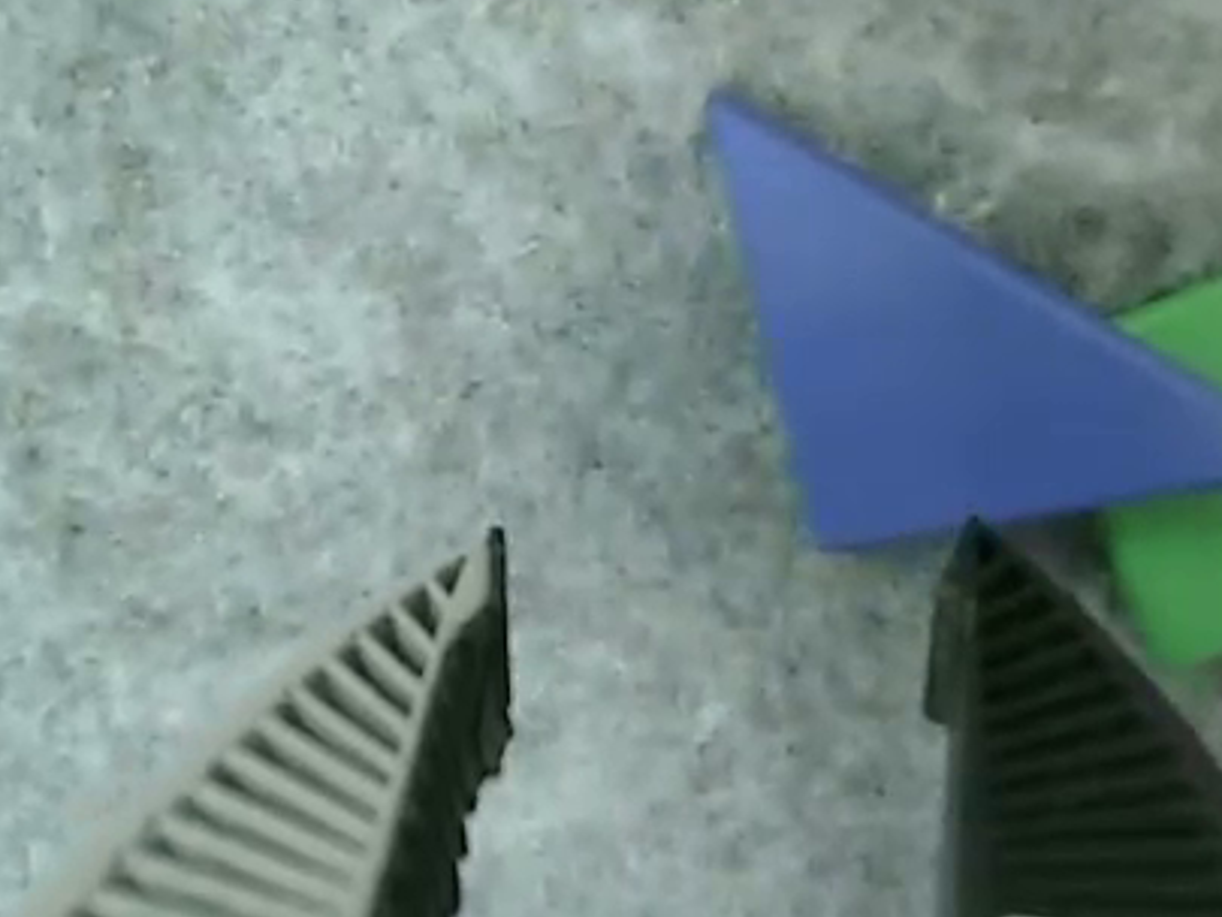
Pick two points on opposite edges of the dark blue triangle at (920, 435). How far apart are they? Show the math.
Physical size ≈ 3.1 cm
Edge pixels: (855, 543), (1021, 270)
Apparent size = √((1021 - 855)² + (543 - 270)²) = 320 px
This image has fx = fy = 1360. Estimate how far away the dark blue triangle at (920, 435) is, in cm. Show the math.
Depth = focal length × physical size / apparent size = 1360 × 3.1 / 320 = 13.2 cm
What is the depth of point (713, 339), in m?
0.148
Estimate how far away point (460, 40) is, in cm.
14.7
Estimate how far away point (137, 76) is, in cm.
14.8
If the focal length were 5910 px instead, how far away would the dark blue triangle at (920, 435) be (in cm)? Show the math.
Depth = focal length × physical size / apparent size = 5910 × 3.1 / 320 = 57.3 cm
